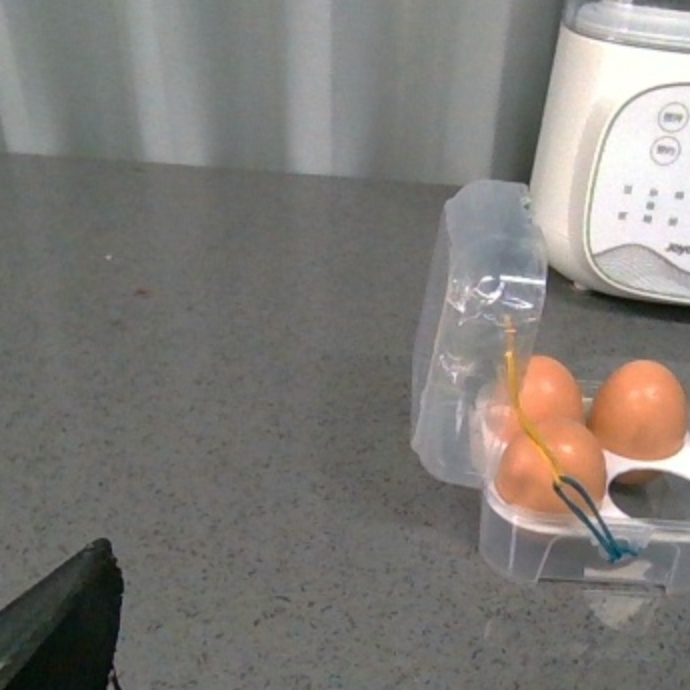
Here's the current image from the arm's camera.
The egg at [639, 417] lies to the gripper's right.
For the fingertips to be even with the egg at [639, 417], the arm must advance 21.2cm.
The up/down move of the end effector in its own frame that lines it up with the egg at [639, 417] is 10.4cm down.
